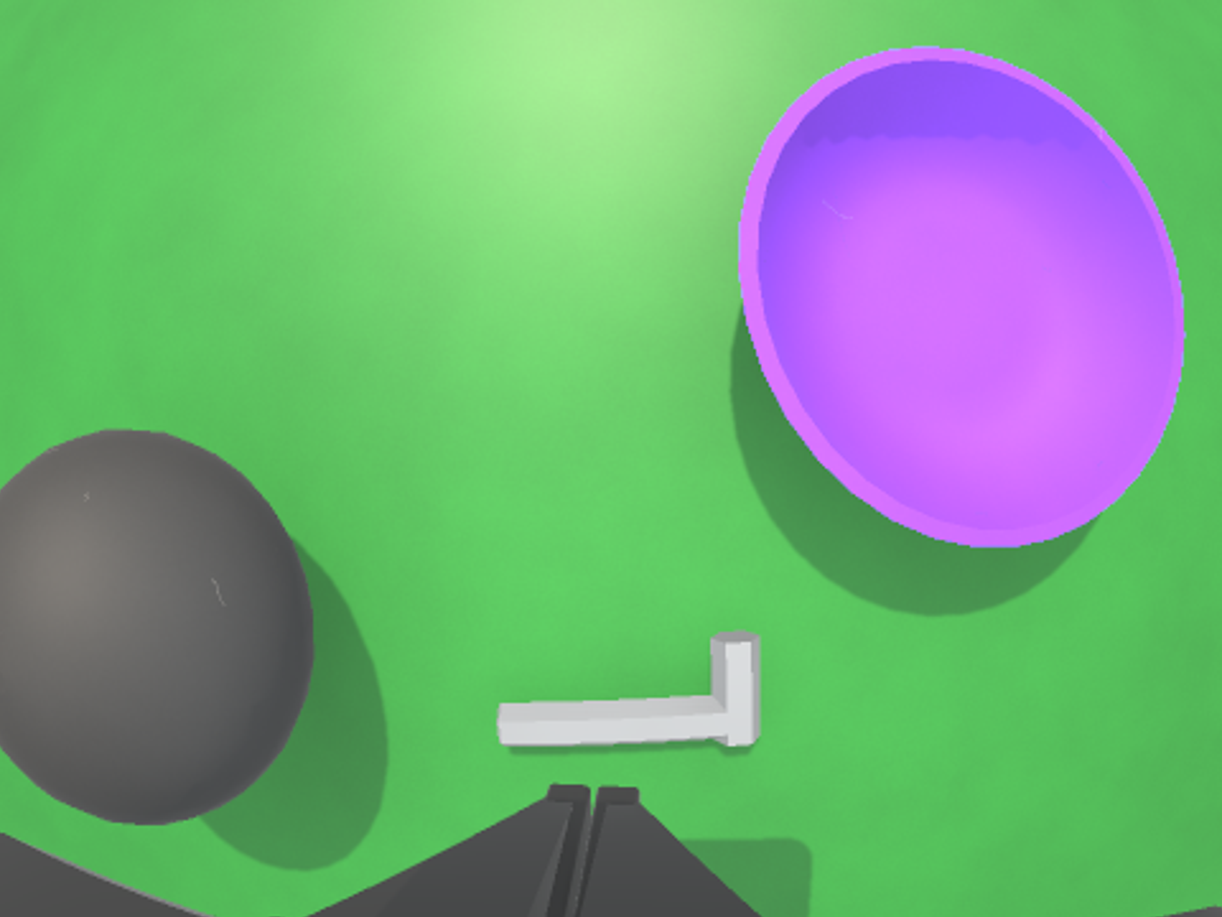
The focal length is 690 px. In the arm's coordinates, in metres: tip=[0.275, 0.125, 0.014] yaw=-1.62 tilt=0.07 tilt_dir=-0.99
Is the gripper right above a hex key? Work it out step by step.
Hex key: pixel (653, 714)
Spot straight below the gripper: (602, 735)
Offset right in the picture ≈ 0.009 m
Offset up in the picture ≈ 0.004 m
Picture right, in the arm's axes = (cos(yaw), sin(yaw)) = (cos(-1.62), sin(-1.62)) = (-0.049, -0.999)
Picture up, in the arm's axes = (-sin(yaw), cos(yaw)) = (0.999, -0.049)
Move = offset right × picture right + offset up × picture up = 0.009 × (-0.049, -0.999) + 0.004 × (0.999, -0.049) = (0.004, -0.009) m
New position = tip + move = (0.275, 0.125) + (0.004, -0.009) = (0.279, 0.116) m
Distance to move = √(0.004² + (-0.009)²) = 0.010 m
Lined up (within 0.02 m)? 0.010 < 0.02, so yes
